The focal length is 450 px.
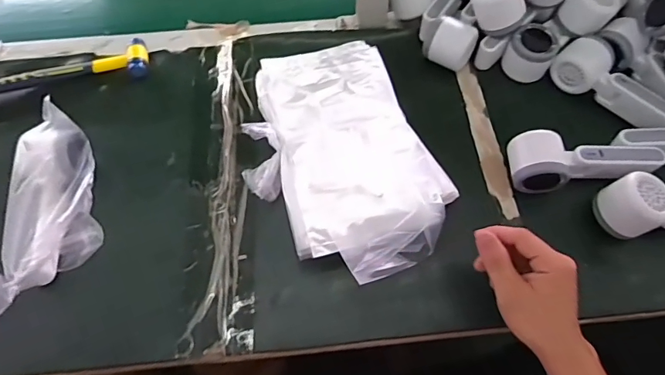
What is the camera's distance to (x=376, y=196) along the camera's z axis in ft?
1.47

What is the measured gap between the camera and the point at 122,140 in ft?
1.83

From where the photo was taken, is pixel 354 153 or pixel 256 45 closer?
pixel 354 153

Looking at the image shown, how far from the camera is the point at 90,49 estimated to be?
641 mm

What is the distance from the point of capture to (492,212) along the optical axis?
507 mm

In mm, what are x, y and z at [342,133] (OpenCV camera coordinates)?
(11, -58, 484)

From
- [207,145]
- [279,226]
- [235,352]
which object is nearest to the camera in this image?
[235,352]

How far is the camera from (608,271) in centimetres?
49.6

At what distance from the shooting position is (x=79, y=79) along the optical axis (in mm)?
594

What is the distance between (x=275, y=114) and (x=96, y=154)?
8.85 inches

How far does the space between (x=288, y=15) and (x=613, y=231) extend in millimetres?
761

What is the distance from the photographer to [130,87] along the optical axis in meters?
0.59

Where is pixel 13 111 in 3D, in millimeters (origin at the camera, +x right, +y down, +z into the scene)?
(-409, -98, 594)

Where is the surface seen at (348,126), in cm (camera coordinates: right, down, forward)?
(1.8, -6.7, 49.2)

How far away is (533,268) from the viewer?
1.267ft

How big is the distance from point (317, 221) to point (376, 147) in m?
0.10

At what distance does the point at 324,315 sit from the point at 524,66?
395mm

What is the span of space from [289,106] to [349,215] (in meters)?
0.14

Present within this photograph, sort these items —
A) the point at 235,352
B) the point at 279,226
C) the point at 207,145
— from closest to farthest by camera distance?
the point at 235,352
the point at 279,226
the point at 207,145

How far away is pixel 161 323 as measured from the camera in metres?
0.51

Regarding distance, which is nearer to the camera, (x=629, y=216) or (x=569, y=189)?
(x=629, y=216)

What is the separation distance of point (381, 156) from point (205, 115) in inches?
9.56
